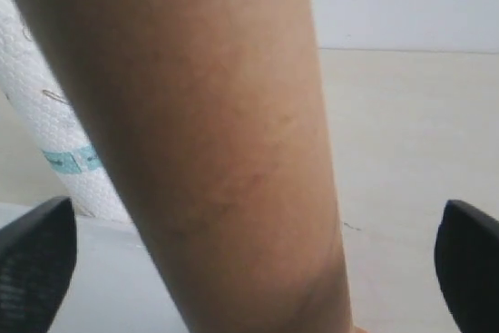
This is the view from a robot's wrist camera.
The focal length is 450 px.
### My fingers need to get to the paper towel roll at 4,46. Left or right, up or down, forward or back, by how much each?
Left 15.2 centimeters, up 1.3 centimeters, forward 16.6 centimeters.

